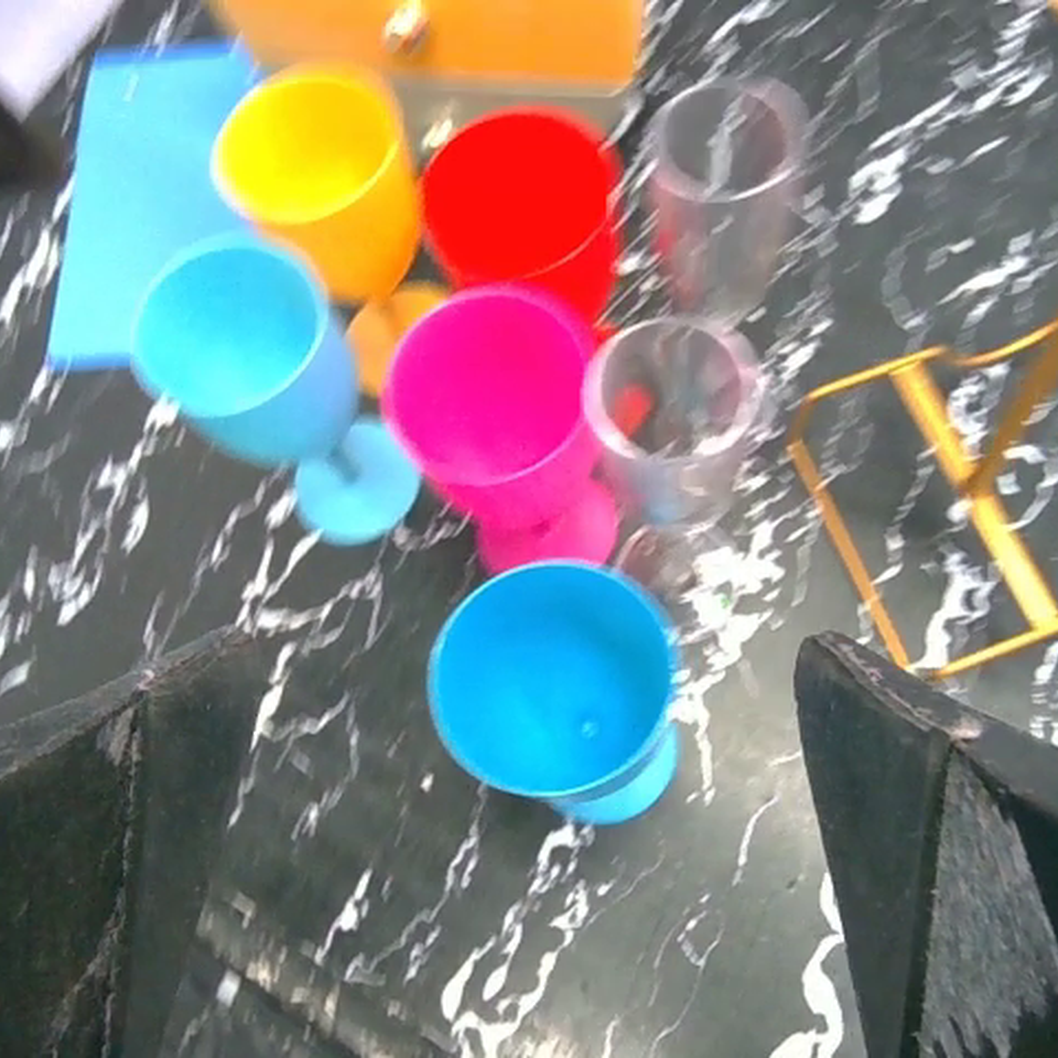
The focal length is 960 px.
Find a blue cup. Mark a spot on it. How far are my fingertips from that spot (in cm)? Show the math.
Where the fingertips would meet: pixel (521, 652), depth: about 14.9 cm
Blue cup: pixel (243, 347), depth: about 45.1 cm
Ahead = object depth - fingertip depth = 45.1 - 14.9 = 30.2 cm
Right of the fingertips: about -14.8 cm
Down from the fingertips: about -10.8 cm
Total distance = sqrt(ahead^2 + right^2 + down^2) = sqrt(30.2^2 + (-14.8)^2 + (-10.8)^2) = 35.3 cm
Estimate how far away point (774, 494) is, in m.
0.51
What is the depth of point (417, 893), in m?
0.47
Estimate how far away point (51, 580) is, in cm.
55.1
